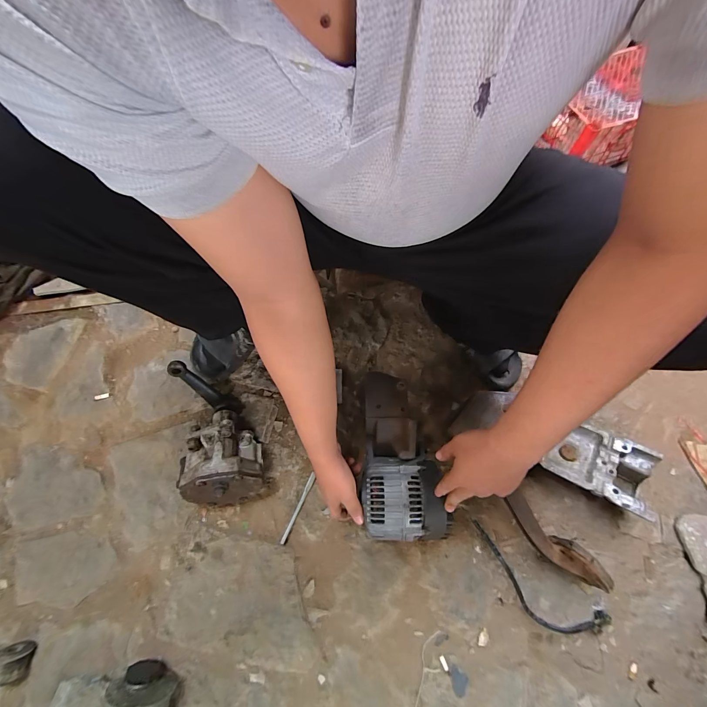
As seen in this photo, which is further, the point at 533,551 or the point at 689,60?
the point at 533,551

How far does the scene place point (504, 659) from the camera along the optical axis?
54.0cm

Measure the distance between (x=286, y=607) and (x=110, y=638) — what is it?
296mm

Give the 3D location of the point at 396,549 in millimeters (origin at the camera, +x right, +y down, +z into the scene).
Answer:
(84, 380, 603)

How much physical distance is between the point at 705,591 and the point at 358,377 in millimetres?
744

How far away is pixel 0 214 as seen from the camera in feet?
0.804

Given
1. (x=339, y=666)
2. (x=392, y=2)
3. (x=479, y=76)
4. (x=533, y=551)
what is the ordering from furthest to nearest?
1. (x=533, y=551)
2. (x=339, y=666)
3. (x=479, y=76)
4. (x=392, y=2)

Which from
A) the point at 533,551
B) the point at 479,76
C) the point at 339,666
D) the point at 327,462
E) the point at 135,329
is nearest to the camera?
the point at 479,76

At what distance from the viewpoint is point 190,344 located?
0.700 m

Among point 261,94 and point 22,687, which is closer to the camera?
point 261,94

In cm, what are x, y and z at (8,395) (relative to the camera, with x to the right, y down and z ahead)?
(-69.8, 8.4, 63.0)

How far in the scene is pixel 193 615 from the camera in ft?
1.733

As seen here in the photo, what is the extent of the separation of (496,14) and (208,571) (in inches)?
29.88

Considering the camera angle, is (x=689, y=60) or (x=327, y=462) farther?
(x=327, y=462)

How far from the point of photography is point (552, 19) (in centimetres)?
16.3

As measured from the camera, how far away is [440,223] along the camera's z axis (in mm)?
347

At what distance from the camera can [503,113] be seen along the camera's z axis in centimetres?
21.1

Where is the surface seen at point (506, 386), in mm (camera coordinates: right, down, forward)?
(334, 72, 682)

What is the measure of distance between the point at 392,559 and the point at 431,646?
0.144 meters

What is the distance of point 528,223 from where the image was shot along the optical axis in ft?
1.192

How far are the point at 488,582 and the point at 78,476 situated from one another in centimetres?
79.7

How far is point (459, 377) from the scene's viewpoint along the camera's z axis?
0.717 m

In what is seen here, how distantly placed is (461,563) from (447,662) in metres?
0.151
